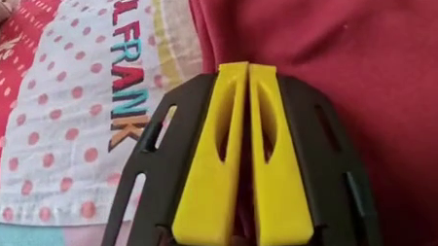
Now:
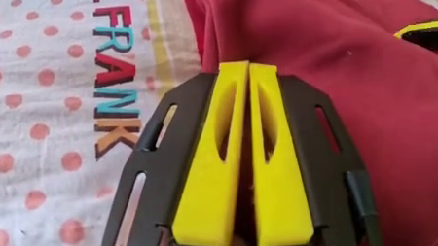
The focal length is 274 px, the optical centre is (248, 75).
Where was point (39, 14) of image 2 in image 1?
[73, 43]
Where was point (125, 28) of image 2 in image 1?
[135, 40]
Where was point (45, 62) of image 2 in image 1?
[76, 81]
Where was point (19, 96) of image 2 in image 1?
[59, 110]
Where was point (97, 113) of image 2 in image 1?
[113, 114]
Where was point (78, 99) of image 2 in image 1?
[99, 105]
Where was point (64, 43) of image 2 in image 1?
[89, 63]
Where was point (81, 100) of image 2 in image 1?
[101, 106]
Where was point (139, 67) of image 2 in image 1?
[147, 69]
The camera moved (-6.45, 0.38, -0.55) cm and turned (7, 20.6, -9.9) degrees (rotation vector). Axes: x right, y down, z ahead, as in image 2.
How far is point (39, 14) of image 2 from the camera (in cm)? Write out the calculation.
Same point in image 1: (73, 43)
Lens distortion: too large to triangulate
Estimated depth ≈ 14.5 cm
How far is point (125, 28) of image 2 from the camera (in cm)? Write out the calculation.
Same point in image 1: (135, 40)
Lens distortion: too large to triangulate
Estimated depth ≈ 15.9 cm
